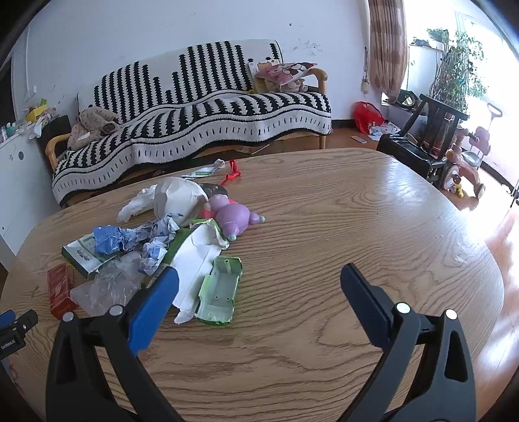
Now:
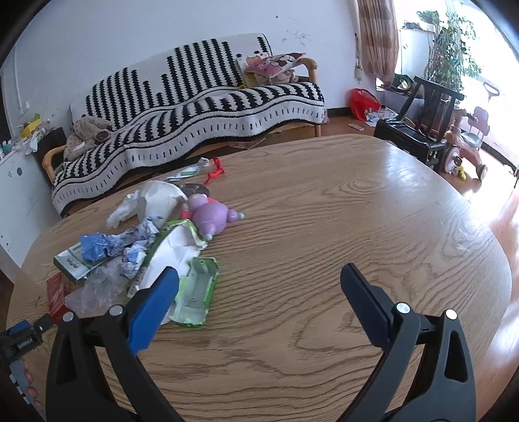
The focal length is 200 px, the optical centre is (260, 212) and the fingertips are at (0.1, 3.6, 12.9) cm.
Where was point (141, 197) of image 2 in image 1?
[161, 193]
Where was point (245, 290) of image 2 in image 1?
[268, 290]
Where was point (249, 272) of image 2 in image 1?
[271, 273]
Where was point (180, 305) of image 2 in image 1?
[204, 303]
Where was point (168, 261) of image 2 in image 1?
[191, 259]
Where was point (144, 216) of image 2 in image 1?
[164, 212]
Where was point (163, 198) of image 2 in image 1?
[185, 196]
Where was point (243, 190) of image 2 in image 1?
[260, 194]
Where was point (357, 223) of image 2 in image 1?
[368, 232]
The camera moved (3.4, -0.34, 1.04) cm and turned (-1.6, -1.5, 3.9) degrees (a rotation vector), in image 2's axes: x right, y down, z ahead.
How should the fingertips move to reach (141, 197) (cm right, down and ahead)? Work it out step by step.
In image 1: (161, 193)
Lens distortion: too large to triangulate
Depth ≈ 24.4 cm
Right of the camera ≈ -16.8 cm
Down from the camera ≈ -2.2 cm
From the fingertips = (right, down, depth) - fingertips = (-16.8, -2.2, 24.4) - (0.1, 3.6, 12.9) = (-16.9, -5.8, 11.5) cm
Between the fingers? no
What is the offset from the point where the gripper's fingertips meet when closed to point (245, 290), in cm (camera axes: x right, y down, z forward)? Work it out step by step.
In image 1: (268, 290)
Lens distortion: small
With the camera's turn undone = (268, 290) rotated by (1.6, 1.5, -3.9) degrees = (278, 283)
Parallax in x = 278 - 245 = 33 px
Pixels from centre = 278 - 260 = 18 px
Depth = (focal length · move right - pixels from centre · move ahead) / parallax = (200 · 3.4 - 18 · 1.04) / 33 = (680 - 18.72) / 33 = 661.28 / 33 = 20.0 cm
Right of the camera ≈ -1.6 cm
Down from the camera ≈ 8.2 cm
From the fingertips = (right, down, depth) - fingertips = (-1.6, 8.2, 20.0) - (0.1, 3.6, 12.9) = (-1.7, 4.6, 7.1) cm
Between the fingers? no
